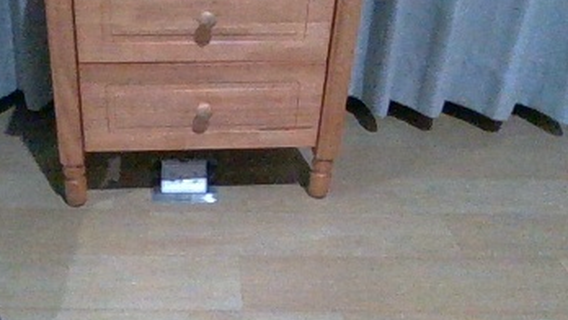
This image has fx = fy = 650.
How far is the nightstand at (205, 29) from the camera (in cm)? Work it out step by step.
True size: about 43.4 cm
Opposite edges: (49, 35), (356, 24)
Size in the image = sqrt((356 - 49)^2 + (35 - 24)^2) = 307 px
Depth = focal length * true size / size in the image = 650 * 43.4 / 307 = 91.9 cm
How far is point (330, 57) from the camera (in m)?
0.956
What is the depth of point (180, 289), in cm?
93.0
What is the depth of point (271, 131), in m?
1.010
